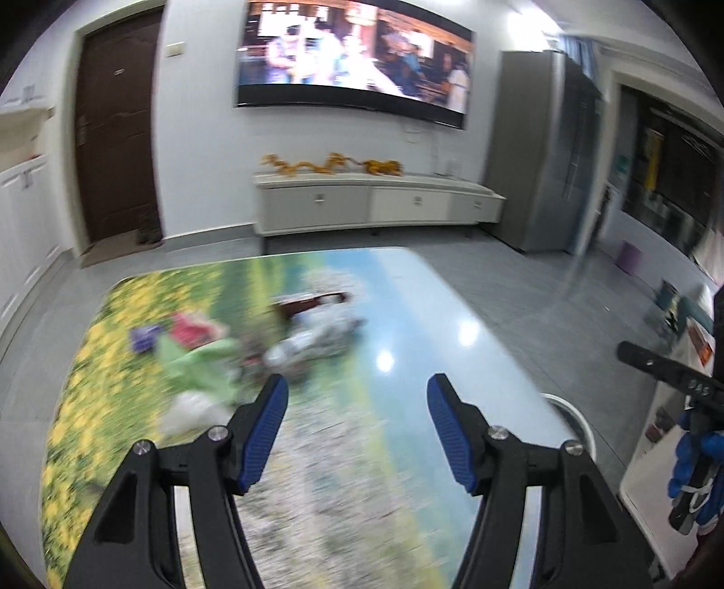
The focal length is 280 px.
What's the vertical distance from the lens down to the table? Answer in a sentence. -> The camera is at 22.8 cm.
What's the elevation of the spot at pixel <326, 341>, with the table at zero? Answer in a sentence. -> Its height is 2.6 cm.
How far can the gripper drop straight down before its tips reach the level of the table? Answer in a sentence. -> The drop is 12.2 cm.
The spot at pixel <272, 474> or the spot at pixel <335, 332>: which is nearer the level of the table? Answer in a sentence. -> The spot at pixel <272, 474> is lower.
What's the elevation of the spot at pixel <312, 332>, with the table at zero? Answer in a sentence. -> It's 3.5 cm up.
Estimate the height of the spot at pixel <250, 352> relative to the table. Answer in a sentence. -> It's 2.4 cm up.
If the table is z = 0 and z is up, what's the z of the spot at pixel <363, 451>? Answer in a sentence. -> Its height is 0.0 cm.
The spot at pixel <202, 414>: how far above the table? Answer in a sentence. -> It's 2.4 cm up.
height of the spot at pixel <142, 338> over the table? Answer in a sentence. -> Its height is 1.9 cm.
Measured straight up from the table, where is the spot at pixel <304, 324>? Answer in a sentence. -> Its height is 3.5 cm.
